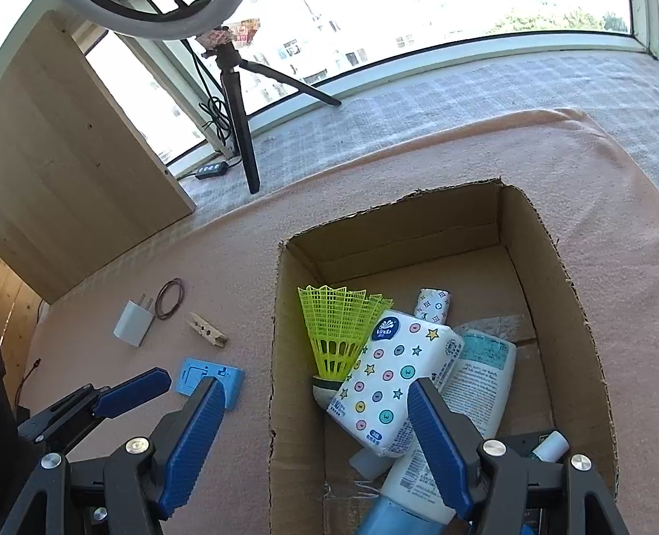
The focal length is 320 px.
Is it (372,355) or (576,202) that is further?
(576,202)

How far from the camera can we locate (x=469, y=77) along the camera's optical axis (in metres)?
0.38

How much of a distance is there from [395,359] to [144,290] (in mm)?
374

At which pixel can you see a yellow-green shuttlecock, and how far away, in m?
[337,327], 0.194 m

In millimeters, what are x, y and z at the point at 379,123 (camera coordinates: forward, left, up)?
(384, -65, 186)

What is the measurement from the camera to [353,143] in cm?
38.2

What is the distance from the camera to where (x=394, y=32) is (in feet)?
1.33

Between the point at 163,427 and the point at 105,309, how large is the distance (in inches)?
18.64

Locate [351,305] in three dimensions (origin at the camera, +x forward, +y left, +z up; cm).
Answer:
(19.3, -1.4, -2.3)

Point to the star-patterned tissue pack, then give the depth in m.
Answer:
(394, 379), 0.160 m

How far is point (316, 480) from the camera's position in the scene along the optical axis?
175 mm

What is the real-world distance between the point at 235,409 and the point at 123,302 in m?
0.29

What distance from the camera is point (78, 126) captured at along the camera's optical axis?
324 mm

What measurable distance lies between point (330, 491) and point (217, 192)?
41.2 centimetres

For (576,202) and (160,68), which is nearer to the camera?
(576,202)

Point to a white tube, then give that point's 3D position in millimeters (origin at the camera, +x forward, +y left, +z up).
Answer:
(478, 392), at (156, -84, -68)

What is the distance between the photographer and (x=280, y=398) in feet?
0.57

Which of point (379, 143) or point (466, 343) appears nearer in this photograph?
point (466, 343)

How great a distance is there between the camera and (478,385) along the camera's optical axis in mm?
160

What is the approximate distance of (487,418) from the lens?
0.481 feet

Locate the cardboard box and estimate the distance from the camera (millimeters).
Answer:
(569, 301), 135 millimeters
